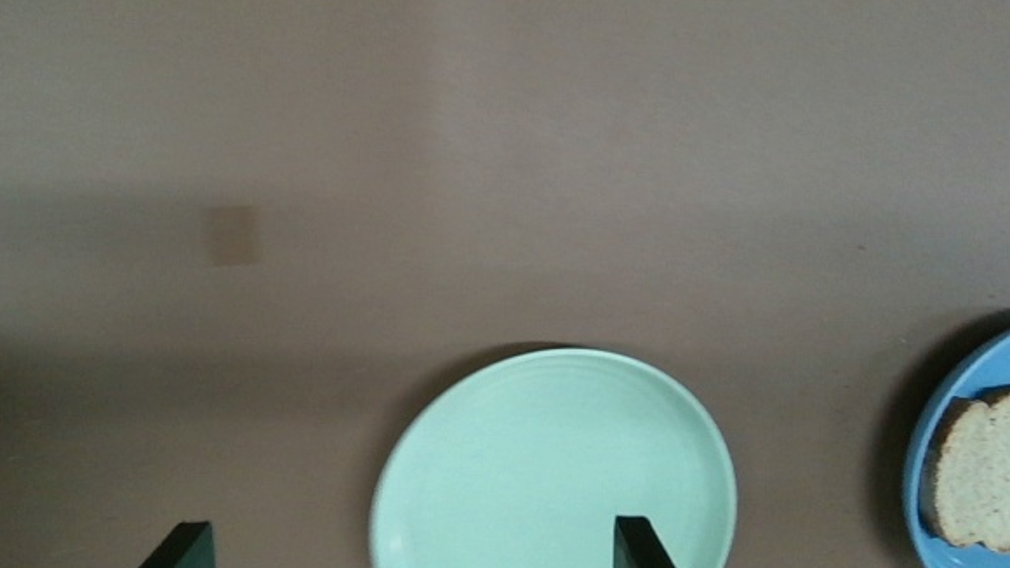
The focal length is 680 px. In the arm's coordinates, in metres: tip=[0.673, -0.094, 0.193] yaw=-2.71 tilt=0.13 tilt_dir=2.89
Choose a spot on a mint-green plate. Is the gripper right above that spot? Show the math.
Mint-green plate: pixel (550, 509)
Going straight down, the gripper lands at: (402, 332)
Error right in the image ≈ 0.079 m
Error up in the image ≈ -0.105 m
Image right, in the arm's axes = (cos(yaw), sin(yaw)) = (cos(-2.71), sin(-2.71)) = (-0.908, -0.418)
Image up, in the arm's axes = (-sin(yaw), cos(yaw)) = (0.418, -0.908)
Move = error right · image right + error up · image up = 0.079 · (-0.908, -0.418) + (-0.105) · (0.418, -0.908) = (-0.116, 0.062) m
Goal = tip + move = (0.673, -0.094) + (-0.116, 0.062) = (0.557, -0.032) m
Distance to move = √((-0.116)² + 0.062²) = 0.132 m
Lined up (within 0.02 m)? 0.132 ≥ 0.02, so no
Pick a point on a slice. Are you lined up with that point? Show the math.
Slice: pixel (977, 473)
Going straight down, the gripper lands at: (402, 332)
Error right in the image ≈ 0.340 m
Error up in the image ≈ -0.098 m
Image right, in the arm's axes = (cos(yaw), sin(yaw)) = (cos(-2.71), sin(-2.71)) = (-0.908, -0.418)
Image up, in the arm's axes = (-sin(yaw), cos(yaw)) = (0.418, -0.908)
Move = error right · image right + error up · image up = 0.340 · (-0.908, -0.418) + (-0.098) · (0.418, -0.908) = (-0.350, -0.053) m
Goal = tip + move = (0.673, -0.094) + (-0.350, -0.053) = (0.323, -0.147) m
Distance to move = √((-0.350)² + (-0.053)²) = 0.354 m
Lined up (within 0.02 m)? 0.354 ≥ 0.02, so no
